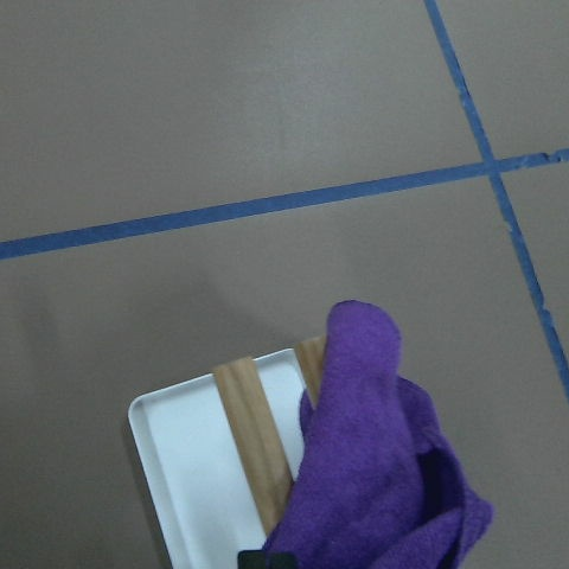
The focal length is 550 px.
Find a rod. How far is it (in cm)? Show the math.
Pixel: (251, 439)
Edge pixels: (232, 362), (281, 514)
Size in the image = sqrt((281 - 232)**2 + (514 - 362)**2) = 160 px
Physical size ~ 6.2 cm
Depth = focal length * physical size / size in the image = 550 * 6.2 / 160 = 21.3 cm
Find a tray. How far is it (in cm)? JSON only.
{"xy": [185, 464], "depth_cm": 30.4}
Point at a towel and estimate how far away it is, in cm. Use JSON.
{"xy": [370, 474], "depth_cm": 19.6}
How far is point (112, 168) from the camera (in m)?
0.334
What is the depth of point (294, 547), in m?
0.191
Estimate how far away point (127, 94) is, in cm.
34.7
